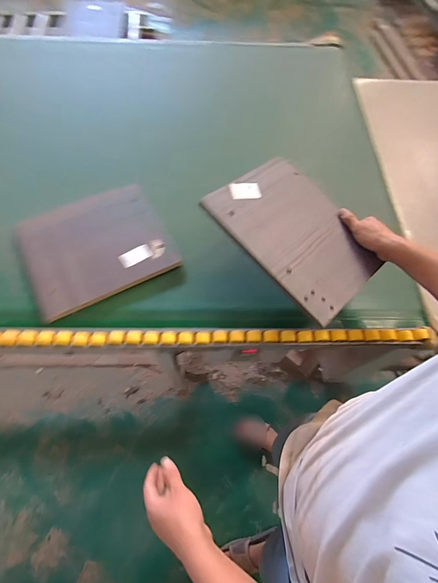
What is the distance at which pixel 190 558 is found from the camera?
384 mm

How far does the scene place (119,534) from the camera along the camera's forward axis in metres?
1.158

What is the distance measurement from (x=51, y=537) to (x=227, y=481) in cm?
69.9

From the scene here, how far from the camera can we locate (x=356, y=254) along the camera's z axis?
25.76 inches

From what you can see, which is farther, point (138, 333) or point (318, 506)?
point (138, 333)

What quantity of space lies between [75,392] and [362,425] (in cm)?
134.0

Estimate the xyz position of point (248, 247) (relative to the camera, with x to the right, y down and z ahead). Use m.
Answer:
(0.058, -0.086, 0.608)

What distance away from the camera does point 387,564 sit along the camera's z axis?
0.223m

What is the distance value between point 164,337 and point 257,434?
0.928m

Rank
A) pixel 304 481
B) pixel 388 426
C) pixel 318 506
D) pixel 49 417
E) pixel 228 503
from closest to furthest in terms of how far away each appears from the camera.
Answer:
pixel 388 426
pixel 318 506
pixel 304 481
pixel 228 503
pixel 49 417

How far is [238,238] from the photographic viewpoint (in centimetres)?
60.6

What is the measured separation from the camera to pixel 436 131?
1.232 metres

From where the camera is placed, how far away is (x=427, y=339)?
661 mm

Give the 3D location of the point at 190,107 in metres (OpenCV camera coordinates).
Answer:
(-0.118, -0.743, 1.267)

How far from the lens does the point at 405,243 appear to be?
600 millimetres

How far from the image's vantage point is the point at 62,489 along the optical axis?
120.7 cm

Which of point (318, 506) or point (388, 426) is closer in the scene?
point (388, 426)

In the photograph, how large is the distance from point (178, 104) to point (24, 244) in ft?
2.901

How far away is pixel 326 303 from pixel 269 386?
3.150ft

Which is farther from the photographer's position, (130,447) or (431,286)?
(130,447)

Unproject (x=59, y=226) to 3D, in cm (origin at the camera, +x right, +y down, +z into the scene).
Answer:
(-39.3, -15.7, 75.4)

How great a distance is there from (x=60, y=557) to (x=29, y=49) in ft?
6.010

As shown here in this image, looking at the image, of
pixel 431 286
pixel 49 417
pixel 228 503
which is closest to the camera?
pixel 431 286
